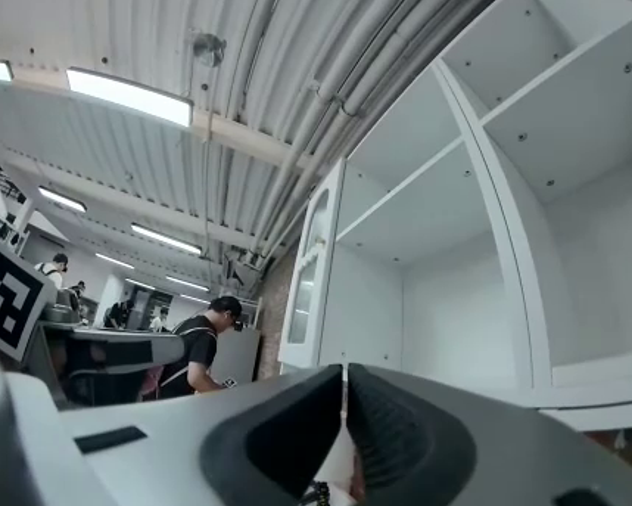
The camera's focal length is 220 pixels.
(1) Which has the larger depth value, the spot at pixel (507, 351) or the spot at pixel (466, 310)?
Solution: the spot at pixel (466, 310)
(2) How far is the spot at pixel (273, 304) from where the picture was taken? Roughly is fine. Spell it out.
Solution: two thousand eight hundred millimetres
(3) how far is the spot at pixel (323, 344) from the spot at pixel (273, 304) in real life
Roughly is fine. Spell it out.
Solution: two thousand four hundred thirty-nine millimetres
(4) Could you figure out which of the spot at pixel (159, 101) and the spot at pixel (323, 344) is farther away?
Solution: the spot at pixel (159, 101)
(5) need distance the spot at pixel (464, 217) to the spot at pixel (507, 351)
Roughly is fine. Spell it out.
Solution: two hundred seventy-five millimetres
